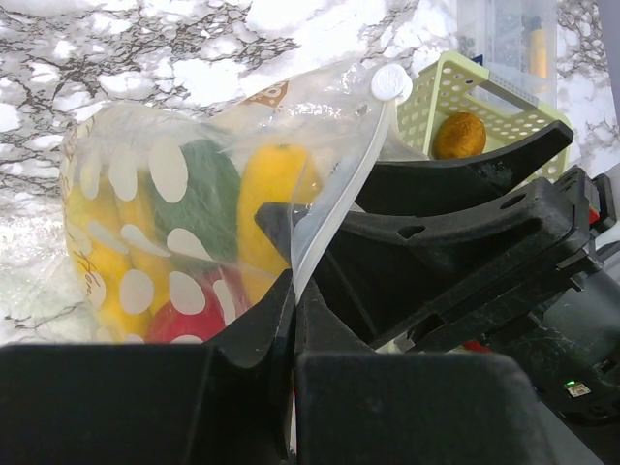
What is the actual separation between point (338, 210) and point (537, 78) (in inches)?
19.73

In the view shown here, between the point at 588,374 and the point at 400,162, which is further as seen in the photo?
the point at 400,162

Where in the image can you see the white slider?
(390, 82)

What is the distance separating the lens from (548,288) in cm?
11.9

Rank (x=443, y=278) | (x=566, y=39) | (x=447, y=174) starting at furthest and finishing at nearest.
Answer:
(x=566, y=39)
(x=447, y=174)
(x=443, y=278)

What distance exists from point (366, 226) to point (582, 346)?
90 mm

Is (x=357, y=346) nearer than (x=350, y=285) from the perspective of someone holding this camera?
Yes

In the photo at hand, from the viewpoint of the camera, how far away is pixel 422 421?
0.095 feet

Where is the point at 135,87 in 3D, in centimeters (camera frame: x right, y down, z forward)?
(-14.6, -12.3, 31.0)

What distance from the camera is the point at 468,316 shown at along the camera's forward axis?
0.138 meters

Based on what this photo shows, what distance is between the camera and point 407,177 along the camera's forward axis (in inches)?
8.03

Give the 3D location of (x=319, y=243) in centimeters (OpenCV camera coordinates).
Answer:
(0.2, 0.2, 13.5)

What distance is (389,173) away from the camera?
0.681 feet

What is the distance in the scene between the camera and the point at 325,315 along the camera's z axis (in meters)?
0.099

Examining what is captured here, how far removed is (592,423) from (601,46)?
69.8cm

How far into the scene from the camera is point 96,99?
297 mm

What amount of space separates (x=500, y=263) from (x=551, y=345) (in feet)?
0.169

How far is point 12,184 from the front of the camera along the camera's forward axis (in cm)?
27.5
